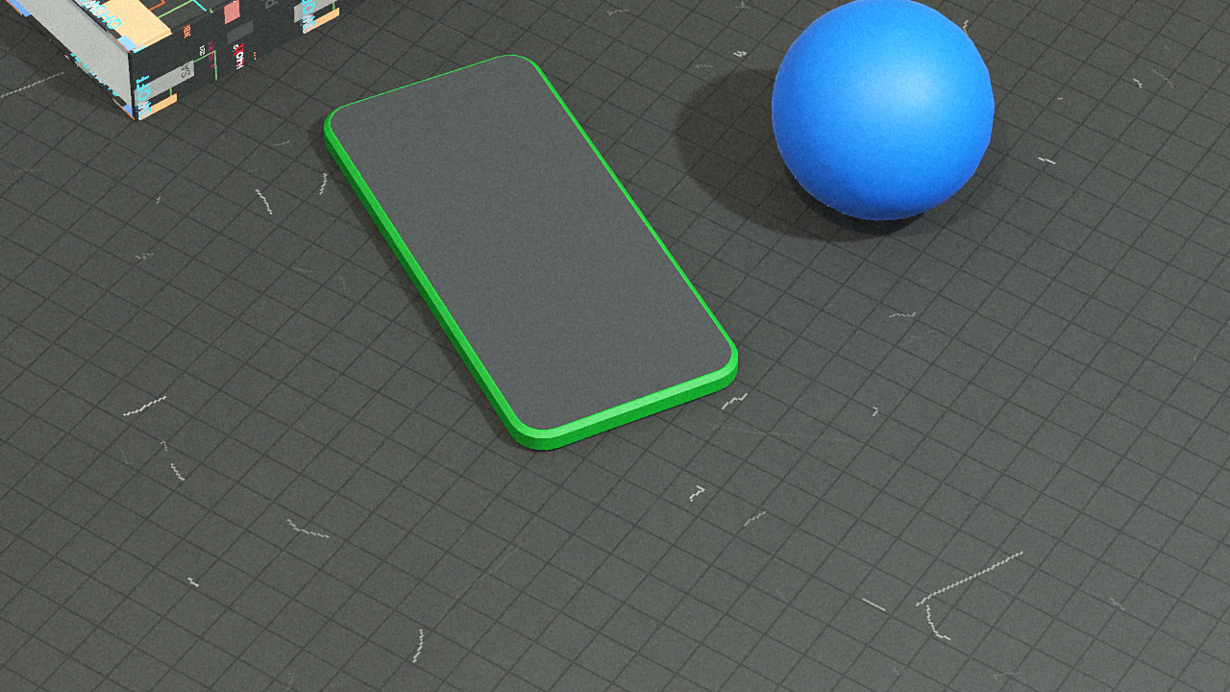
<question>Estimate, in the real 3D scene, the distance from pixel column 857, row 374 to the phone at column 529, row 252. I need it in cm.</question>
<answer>10.4 cm.</answer>
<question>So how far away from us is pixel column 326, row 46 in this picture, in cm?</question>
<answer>126.6 cm.</answer>
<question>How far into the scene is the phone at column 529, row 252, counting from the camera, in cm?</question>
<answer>119.7 cm.</answer>
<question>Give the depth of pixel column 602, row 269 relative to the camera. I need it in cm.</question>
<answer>119.3 cm.</answer>
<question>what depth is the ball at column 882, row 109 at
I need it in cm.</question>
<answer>117.3 cm.</answer>
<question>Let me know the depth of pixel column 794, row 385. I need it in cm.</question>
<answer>117.5 cm.</answer>
